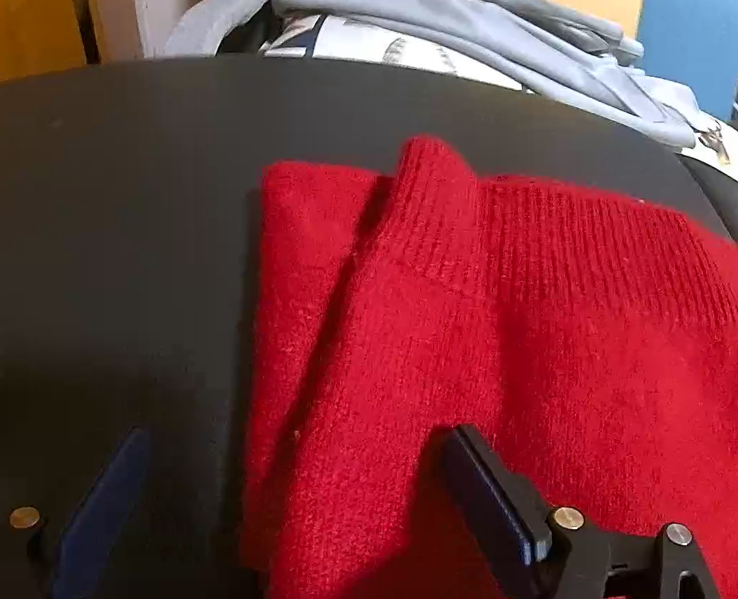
**Question:** Length of the straight line joining the spot at column 493, row 597 and the spot at column 545, row 534? I need it in cm.
**Answer:** About 3.4 centimeters.

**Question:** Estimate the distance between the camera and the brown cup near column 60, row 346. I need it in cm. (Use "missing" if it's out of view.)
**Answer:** missing

**Question:** Find the dark round desk and give the pixel. (Use "missing" if it's out of view.)
**Answer:** column 72, row 210

